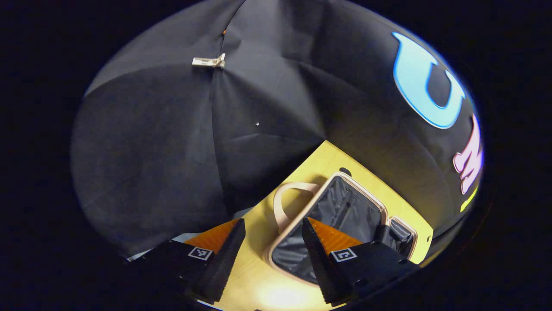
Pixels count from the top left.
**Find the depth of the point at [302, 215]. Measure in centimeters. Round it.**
The depth is 24 cm.

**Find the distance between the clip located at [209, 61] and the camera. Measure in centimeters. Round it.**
Somewhere near 24 cm.

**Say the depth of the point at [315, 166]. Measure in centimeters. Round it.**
The camera is 45 cm from the point at [315, 166].

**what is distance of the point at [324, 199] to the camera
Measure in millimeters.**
It's roughly 283 mm from the lens.

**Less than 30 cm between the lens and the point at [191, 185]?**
No

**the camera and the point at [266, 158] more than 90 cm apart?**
No

